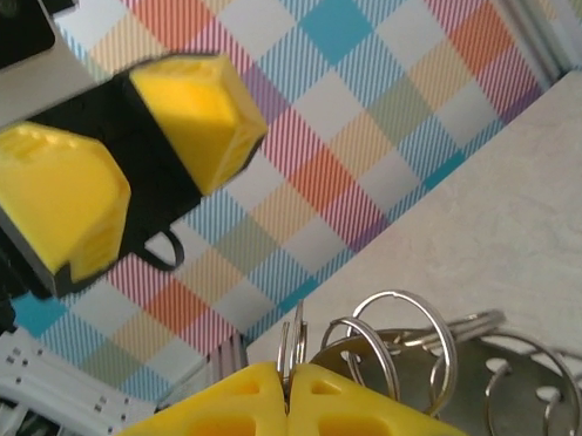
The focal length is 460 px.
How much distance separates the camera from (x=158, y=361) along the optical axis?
0.86 m

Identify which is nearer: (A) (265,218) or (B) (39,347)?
(B) (39,347)

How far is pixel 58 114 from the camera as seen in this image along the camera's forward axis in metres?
0.18

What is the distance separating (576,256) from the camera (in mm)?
490

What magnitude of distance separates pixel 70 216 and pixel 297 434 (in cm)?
8.7

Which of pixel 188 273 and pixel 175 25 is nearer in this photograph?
pixel 175 25

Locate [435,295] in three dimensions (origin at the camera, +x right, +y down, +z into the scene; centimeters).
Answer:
(18.3, 9.8, 58.7)

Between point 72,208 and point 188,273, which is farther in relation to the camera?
point 188,273

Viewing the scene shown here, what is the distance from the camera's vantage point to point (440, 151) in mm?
816

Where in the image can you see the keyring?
[496,386]

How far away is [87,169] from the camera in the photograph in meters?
0.12

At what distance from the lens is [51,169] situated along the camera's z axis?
11.8 cm

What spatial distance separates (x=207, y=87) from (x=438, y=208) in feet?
2.05

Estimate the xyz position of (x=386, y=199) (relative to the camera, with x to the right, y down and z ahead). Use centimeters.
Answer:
(17.0, -3.3, 82.9)

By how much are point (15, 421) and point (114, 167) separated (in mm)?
1492

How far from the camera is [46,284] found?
0.14 meters

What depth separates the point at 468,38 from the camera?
754 mm

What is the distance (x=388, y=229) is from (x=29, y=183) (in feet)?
2.26
